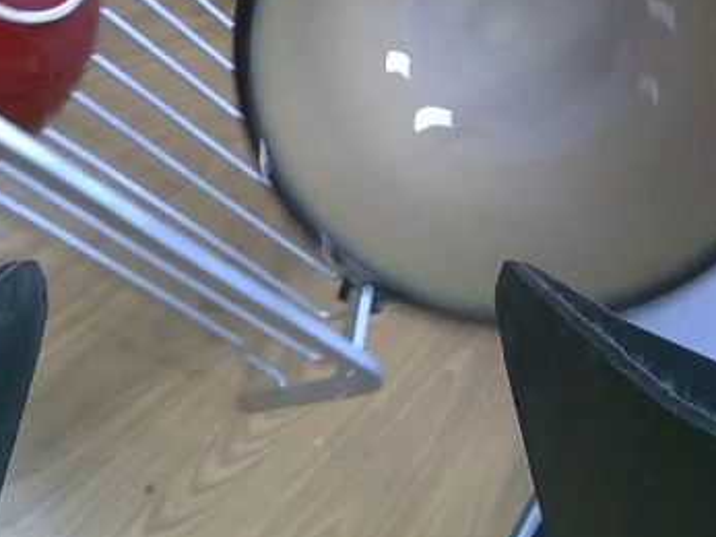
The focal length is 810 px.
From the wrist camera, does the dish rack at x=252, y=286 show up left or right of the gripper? left
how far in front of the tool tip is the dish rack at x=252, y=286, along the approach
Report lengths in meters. 0.086 meters
